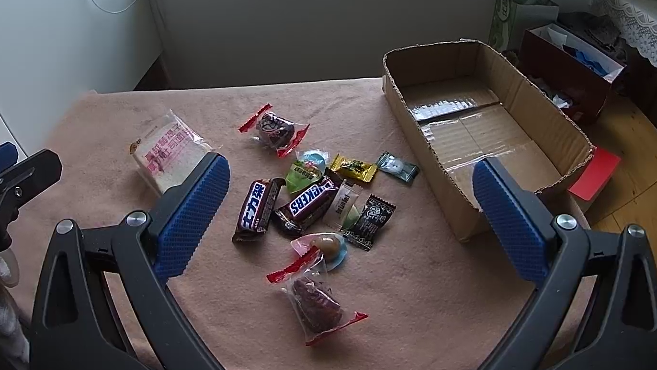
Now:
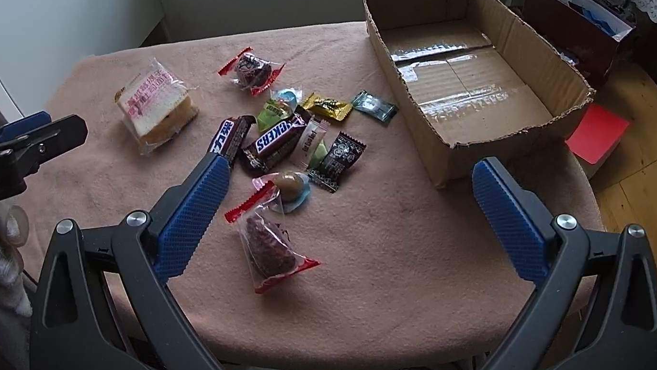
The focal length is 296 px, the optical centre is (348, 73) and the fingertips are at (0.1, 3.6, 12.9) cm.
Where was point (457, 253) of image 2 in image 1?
[481, 296]
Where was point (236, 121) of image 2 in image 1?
[267, 184]
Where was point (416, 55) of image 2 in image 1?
[432, 115]
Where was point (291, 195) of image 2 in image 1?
[331, 255]
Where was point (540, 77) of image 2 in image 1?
[546, 135]
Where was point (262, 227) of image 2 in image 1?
[313, 290]
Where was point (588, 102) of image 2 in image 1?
[590, 158]
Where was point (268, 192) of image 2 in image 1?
[312, 256]
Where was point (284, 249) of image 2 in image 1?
[336, 308]
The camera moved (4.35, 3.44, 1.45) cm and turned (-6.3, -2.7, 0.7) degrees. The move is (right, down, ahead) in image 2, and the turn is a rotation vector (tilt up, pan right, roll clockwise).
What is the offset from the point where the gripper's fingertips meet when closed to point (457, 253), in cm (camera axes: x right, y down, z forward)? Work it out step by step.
Same point in image 1: (481, 296)
Lens distortion: too large to triangulate
Depth ≈ 17.9 cm
Right of the camera ≈ 8.1 cm
Down from the camera ≈ 13.4 cm
From the fingertips = (right, down, depth) - fingertips = (8.1, 13.4, 17.9) - (0.1, 3.6, 12.9) = (8.0, 9.8, 5.0) cm
Between the fingers? no
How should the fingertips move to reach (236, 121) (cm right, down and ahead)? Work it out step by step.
Same point in image 1: (267, 184)
Lens distortion: small
Without the rotation = (267, 184) rotated by (6.3, 2.7, -0.7) degrees = (285, 148)
Disparity in x = 285 - 236 = 49 px
Pixels from centre = 285 - 348 = -63 px
Depth = (focal length * move right - pixels from centre * move ahead) / disparity = (296 * 4.35 - (-63) * 1.45) / 49 = (1287.6 - (-91.35)) / 49 = 1378.95 / 49 = 28.1 cm
Right of the camera ≈ -11.4 cm
Down from the camera ≈ 4.8 cm
From the fingertips = (right, down, depth) - fingertips = (-11.4, 4.8, 28.1) - (0.1, 3.6, 12.9) = (-11.5, 1.2, 15.2) cm
Between the fingers? no
